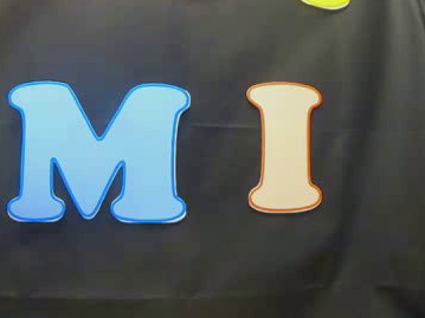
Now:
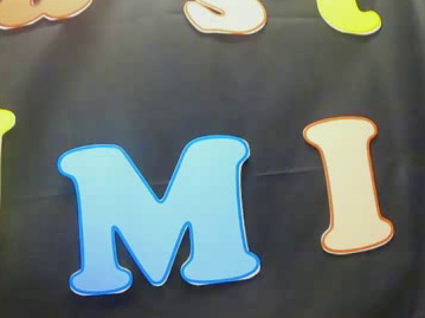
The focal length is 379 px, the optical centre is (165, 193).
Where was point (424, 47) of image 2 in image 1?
[388, 31]
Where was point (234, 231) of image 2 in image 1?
[165, 174]
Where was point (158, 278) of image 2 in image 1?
[88, 211]
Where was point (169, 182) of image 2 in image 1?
[110, 122]
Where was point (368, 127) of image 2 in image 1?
[313, 96]
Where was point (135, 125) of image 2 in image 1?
[86, 67]
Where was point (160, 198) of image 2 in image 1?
[99, 135]
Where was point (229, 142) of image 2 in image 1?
[172, 91]
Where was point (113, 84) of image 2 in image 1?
[71, 28]
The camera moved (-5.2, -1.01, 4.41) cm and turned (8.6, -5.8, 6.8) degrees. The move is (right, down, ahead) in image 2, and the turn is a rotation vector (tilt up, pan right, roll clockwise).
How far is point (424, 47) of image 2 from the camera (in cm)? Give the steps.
Same point in image 1: (388, 31)
Lens distortion: too large to triangulate
Estimated depth ≈ 67.6 cm
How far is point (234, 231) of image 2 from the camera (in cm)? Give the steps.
Same point in image 1: (165, 174)
Lens distortion: too large to triangulate
Estimated depth ≈ 65.4 cm
